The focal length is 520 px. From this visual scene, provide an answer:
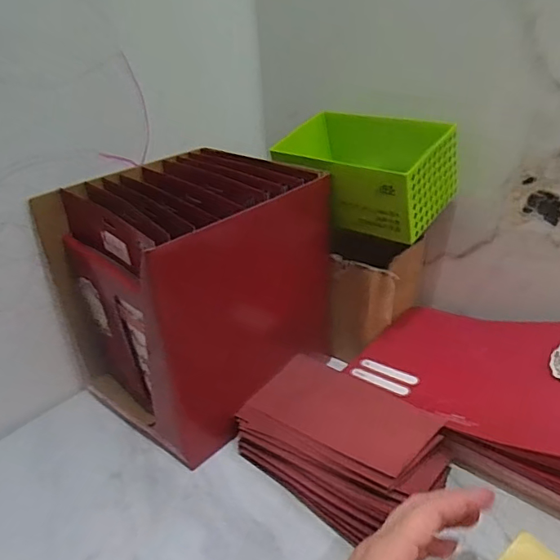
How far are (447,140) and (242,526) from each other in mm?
416

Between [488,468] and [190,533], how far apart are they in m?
0.26

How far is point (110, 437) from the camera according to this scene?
21.52 inches

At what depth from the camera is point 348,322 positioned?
0.61 m

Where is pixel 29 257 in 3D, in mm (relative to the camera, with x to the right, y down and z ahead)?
(-252, -23, 521)

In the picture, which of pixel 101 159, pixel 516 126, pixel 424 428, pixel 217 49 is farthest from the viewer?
pixel 217 49

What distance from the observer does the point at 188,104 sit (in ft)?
2.40

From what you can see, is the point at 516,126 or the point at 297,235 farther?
the point at 297,235

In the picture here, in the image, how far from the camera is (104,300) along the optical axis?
0.52 metres

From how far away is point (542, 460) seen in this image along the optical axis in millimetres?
421

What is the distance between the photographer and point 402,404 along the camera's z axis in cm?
50.0

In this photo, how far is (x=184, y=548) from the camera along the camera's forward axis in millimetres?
435

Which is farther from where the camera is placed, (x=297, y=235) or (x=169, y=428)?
(x=297, y=235)

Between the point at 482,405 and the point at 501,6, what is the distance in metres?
0.38

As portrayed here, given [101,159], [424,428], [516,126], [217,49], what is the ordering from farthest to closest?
[217,49]
[101,159]
[516,126]
[424,428]

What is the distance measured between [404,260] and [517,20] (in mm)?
260

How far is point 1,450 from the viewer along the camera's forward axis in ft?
1.81

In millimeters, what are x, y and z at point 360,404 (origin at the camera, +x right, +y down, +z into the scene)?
(78, 121, 504)

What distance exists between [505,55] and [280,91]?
0.971 feet

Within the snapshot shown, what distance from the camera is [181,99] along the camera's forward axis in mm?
717

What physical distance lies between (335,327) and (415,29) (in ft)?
1.12

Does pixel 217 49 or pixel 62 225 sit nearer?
pixel 62 225

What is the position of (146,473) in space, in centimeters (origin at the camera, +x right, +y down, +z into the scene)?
(-12.9, 18.7, 50.2)
